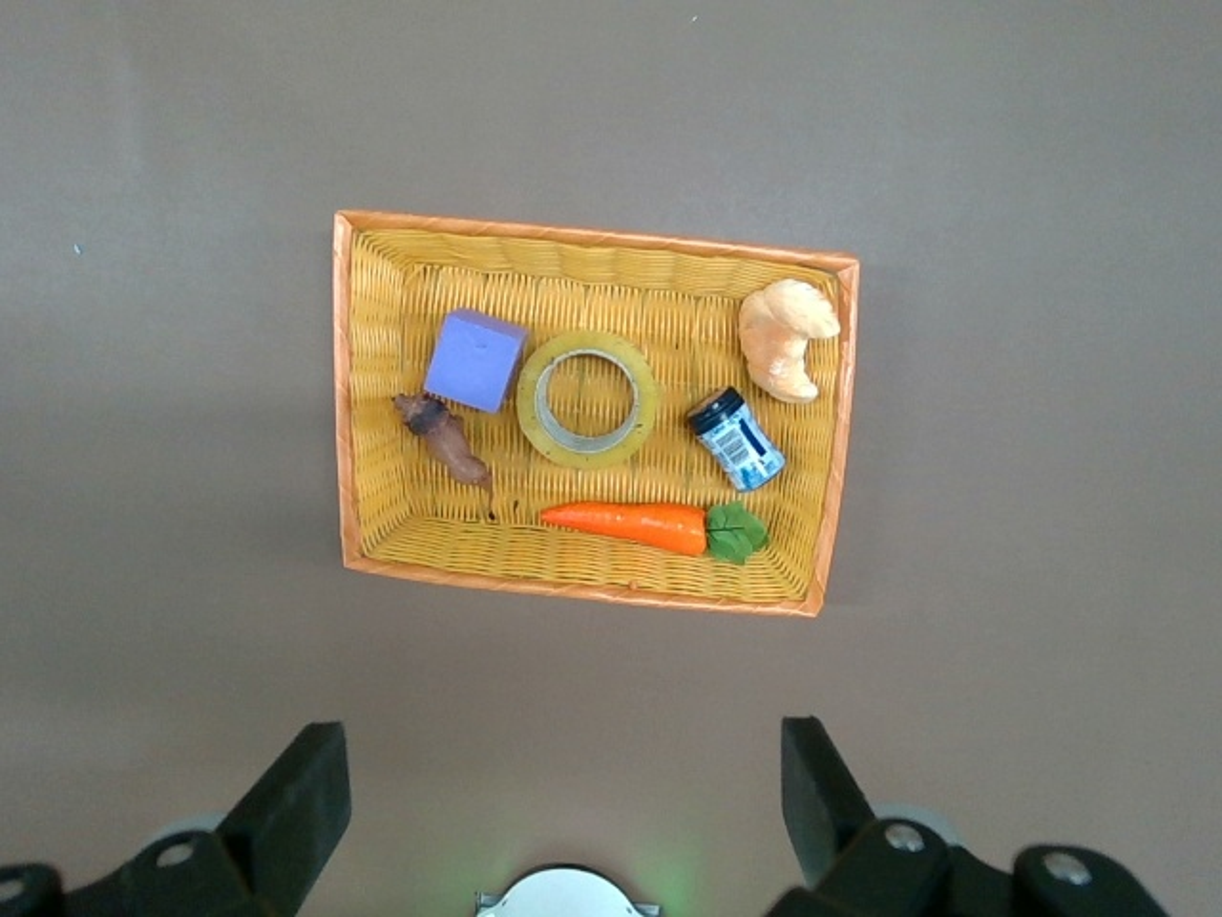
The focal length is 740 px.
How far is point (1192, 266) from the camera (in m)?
0.588
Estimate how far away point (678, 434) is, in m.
0.628
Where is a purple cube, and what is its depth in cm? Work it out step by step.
Pixel: (478, 352)
Edge pixels: (461, 401), (489, 318)
Span in the image = sqrt((489 - 461)^2 + (401 - 318)^2) = 88 px
Real span: about 6.7 cm
Depth = focal length * real span / span in the image = 740 * 6.7 / 88 = 56.3 cm
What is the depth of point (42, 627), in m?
0.685
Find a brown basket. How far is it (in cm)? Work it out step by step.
Pixel: (669, 295)
Edge pixels: (336, 392), (846, 438)
Span in the image = sqrt((846 - 336)^2 + (438 - 392)^2) = 512 px
Real span: about 39.2 cm
Depth = focal length * real span / span in the image = 740 * 39.2 / 512 = 56.7 cm
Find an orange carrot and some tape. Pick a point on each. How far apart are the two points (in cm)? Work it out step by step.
Orange carrot: pixel (673, 526), depth: about 61.7 cm
Tape: pixel (575, 449), depth: about 59.9 cm
Difference in the image plane: about 10.2 cm
Depth difference = 61.7 - 59.9 = 1.8 cm
Total distance = sqrt(difference in the image plane^2 + depth difference^2) = sqrt(10.2^2 + 1.8^2) = 10.4 cm
